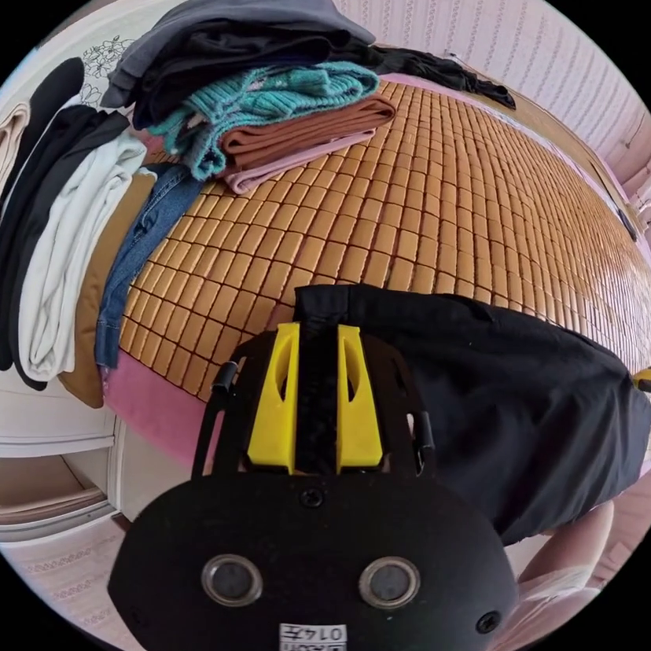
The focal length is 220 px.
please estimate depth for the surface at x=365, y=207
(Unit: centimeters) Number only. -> 26.2
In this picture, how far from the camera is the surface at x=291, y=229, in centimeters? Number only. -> 25.8
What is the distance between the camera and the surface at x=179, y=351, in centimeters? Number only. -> 23.0
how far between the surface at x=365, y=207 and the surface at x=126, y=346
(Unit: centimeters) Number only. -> 38.4
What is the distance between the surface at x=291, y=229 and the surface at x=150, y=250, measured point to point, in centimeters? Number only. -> 20.1
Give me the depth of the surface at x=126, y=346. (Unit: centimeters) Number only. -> 23.6
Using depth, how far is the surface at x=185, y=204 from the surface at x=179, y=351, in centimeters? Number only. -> 21.0
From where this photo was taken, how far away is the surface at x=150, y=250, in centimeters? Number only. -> 23.6
